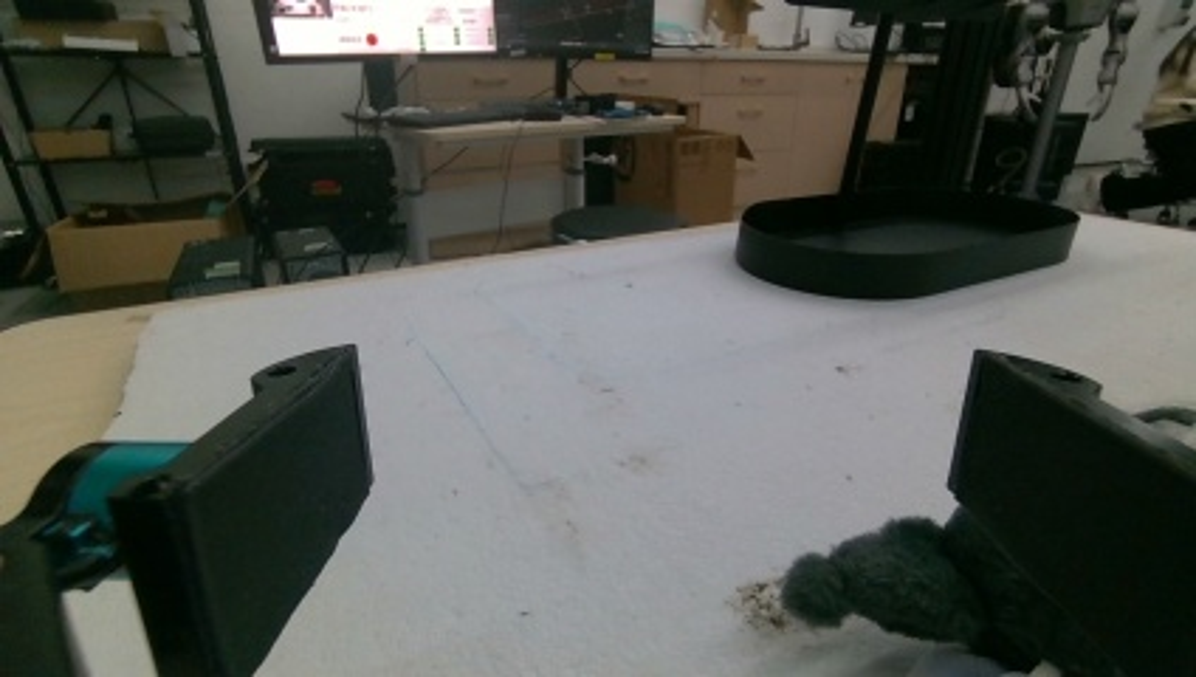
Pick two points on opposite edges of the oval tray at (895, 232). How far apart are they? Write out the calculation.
True size ≈ 25.0 cm
Opposite edges: (737, 244), (1070, 244)
Apparent size = 1070 − 737 = 333 px
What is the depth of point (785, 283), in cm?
40.3
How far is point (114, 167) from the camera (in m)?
2.467
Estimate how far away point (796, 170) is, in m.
2.982
